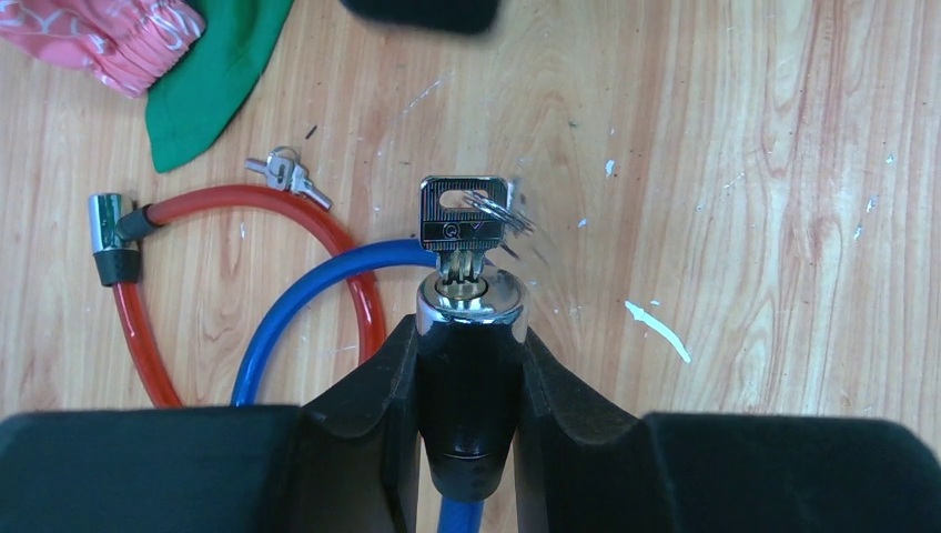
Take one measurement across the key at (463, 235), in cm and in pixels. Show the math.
Real size ≈ 2.2 cm
Edges: (463, 177), (463, 281)
Size in the image = 281 - 177 = 104 px
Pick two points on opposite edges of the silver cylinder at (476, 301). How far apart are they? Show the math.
Real size ≈ 2.4 cm
Edges: (417, 297), (529, 305)
Size in the image = √((529 - 417)² + (305 - 297)²) = 112 px
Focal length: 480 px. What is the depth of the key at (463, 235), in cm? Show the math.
Depth = focal length · real size / size in the image = 480 · 2.2 / 104 = 10.2 cm
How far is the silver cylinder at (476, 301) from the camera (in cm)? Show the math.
Depth = focal length · real size / size in the image = 480 · 2.4 / 112 = 10.3 cm
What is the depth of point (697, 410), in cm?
18.9
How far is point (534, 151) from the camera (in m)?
0.220
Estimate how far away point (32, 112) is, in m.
0.386
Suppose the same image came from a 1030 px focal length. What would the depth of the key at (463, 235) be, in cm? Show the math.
Depth = focal length · real size / size in the image = 1030 · 2.2 / 104 = 21.8 cm
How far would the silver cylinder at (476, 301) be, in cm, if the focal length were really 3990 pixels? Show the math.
Depth = focal length · real size / size in the image = 3990 · 2.4 / 112 = 85.5 cm
